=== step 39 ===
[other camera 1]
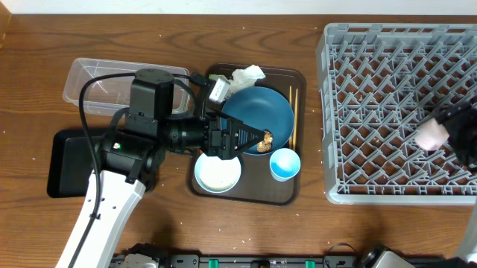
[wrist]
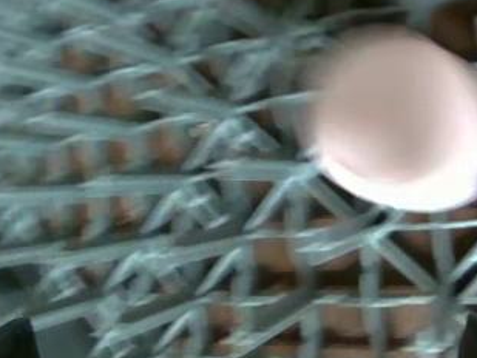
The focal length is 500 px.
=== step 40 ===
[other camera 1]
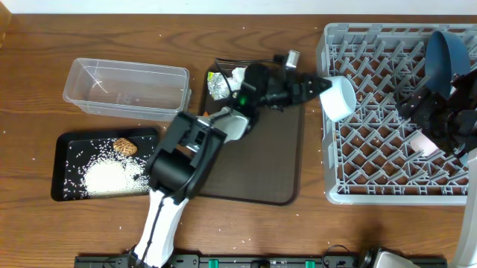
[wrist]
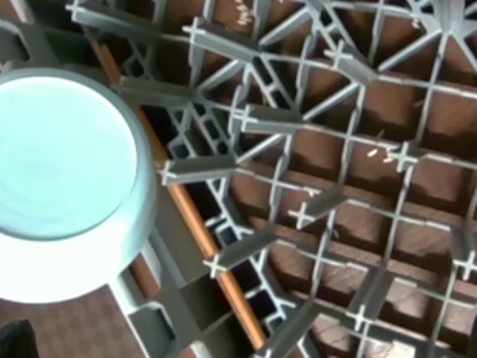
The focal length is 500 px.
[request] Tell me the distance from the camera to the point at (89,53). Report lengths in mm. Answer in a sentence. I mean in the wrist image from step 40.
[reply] From the lens, the point at (89,53) is about 360 mm away.
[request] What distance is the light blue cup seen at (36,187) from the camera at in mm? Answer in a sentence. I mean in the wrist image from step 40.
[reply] In camera coordinates, the light blue cup seen at (36,187) has a depth of 226 mm.
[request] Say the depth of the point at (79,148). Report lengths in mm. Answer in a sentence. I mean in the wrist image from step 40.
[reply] The camera sees the point at (79,148) at a depth of 237 mm.
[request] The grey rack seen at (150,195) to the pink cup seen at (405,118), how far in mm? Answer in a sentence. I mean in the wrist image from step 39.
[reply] The distance separating the grey rack seen at (150,195) and the pink cup seen at (405,118) is roughly 207 mm.
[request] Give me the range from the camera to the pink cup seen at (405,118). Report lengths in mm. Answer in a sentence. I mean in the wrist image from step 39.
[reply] The estimated depth of the pink cup seen at (405,118) from the camera is 164 mm.
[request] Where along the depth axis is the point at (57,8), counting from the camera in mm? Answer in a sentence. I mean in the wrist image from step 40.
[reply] From where the picture was taken, the point at (57,8) is about 357 mm away.
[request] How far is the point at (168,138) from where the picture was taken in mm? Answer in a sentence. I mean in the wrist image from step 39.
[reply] The photo places the point at (168,138) at a depth of 324 mm.
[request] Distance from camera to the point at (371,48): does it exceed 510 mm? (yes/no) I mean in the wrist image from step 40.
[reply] no
